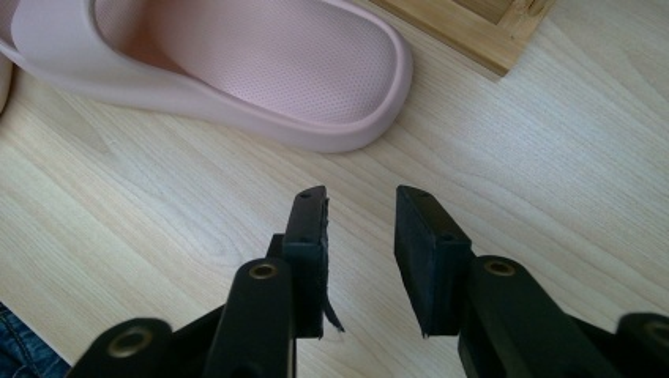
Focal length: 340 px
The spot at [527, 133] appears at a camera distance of 20 cm.
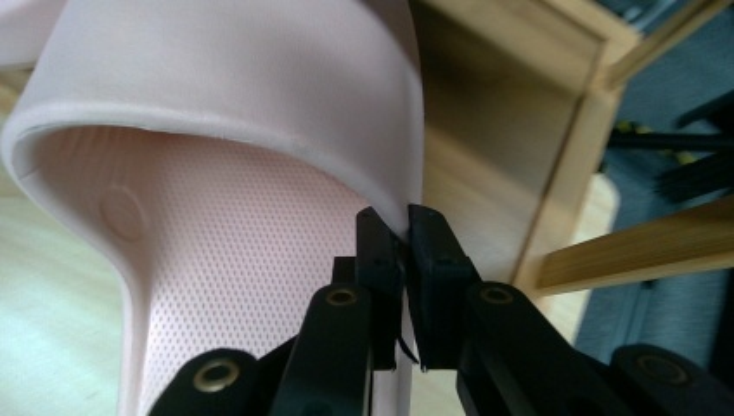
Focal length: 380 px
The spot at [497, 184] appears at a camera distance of 19 cm.
